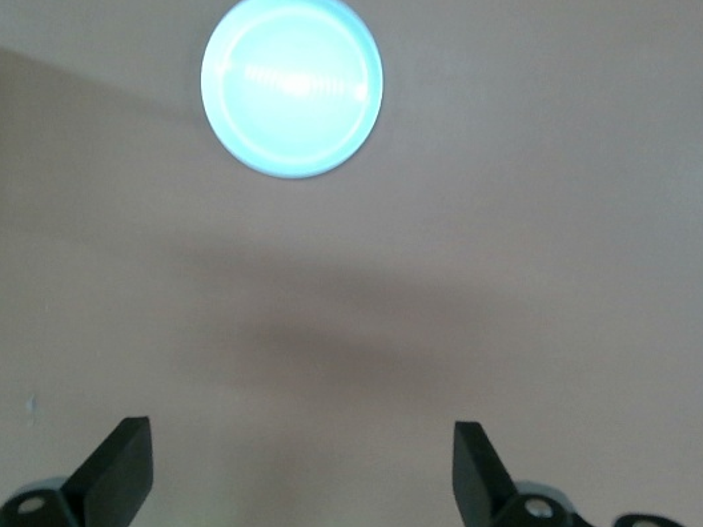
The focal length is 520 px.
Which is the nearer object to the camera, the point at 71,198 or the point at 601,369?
the point at 71,198

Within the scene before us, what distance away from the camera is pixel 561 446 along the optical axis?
2.028 feet

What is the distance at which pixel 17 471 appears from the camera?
0.62 meters

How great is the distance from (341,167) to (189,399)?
0.32 m

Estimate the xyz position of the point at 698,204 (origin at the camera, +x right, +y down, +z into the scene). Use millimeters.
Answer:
(376, -64, 560)

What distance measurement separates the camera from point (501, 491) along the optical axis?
4.58 inches

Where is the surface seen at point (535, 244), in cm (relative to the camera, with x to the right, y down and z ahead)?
(20.2, -2.1, 56.8)

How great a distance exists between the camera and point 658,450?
0.62 m

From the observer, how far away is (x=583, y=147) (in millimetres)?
546

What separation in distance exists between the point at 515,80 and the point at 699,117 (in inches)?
7.86

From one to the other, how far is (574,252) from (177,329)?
0.45 m

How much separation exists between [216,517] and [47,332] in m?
0.30

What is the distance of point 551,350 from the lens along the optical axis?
0.59 meters

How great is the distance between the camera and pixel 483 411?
1.996 ft

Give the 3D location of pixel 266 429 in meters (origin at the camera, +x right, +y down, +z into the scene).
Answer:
(-0.100, 0.196, 0.612)

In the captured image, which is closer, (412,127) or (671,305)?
(412,127)

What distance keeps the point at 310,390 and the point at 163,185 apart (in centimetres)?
28.5

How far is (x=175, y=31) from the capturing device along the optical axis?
521mm

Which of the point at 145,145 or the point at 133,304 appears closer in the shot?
the point at 145,145

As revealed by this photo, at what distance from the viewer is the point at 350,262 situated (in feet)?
1.87

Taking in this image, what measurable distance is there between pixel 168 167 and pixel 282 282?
0.580 ft
